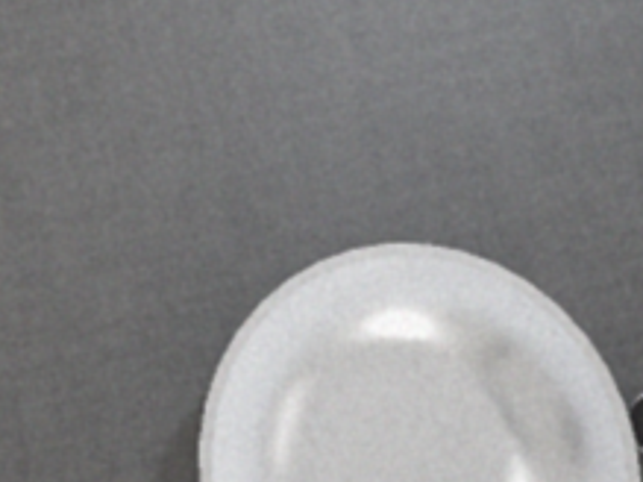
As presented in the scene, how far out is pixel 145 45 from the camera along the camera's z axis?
0.27 m

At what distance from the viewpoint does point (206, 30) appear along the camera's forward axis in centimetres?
27.6

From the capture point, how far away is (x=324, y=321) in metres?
0.26

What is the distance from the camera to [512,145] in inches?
11.30

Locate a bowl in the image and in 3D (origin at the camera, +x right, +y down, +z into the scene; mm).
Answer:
(421, 477), at (24, 59, 261)

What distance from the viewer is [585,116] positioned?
0.961 feet

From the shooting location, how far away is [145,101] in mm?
269

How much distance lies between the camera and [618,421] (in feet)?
0.82
